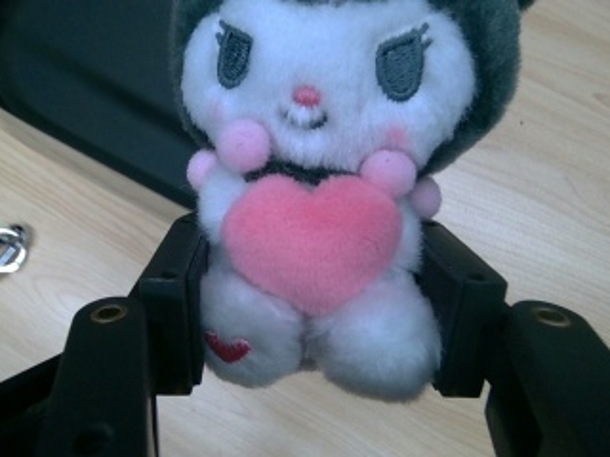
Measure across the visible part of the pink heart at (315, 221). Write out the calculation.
Physical size ~ 2.4 cm
Edges: (278, 295), (339, 177)
Size in pixels = sqrt((339 - 278)**2 + (295 - 177)**2) = 133 px
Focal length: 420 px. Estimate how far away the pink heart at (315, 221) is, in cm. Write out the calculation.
Depth = focal length * physical size / size in pixels = 420 * 2.4 / 133 = 7.6 cm
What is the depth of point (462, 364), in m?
0.08
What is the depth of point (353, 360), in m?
0.07
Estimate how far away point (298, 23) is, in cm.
6.9
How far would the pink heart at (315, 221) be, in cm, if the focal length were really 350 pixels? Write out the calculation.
Depth = focal length * physical size / size in pixels = 350 * 2.4 / 133 = 6.3 cm
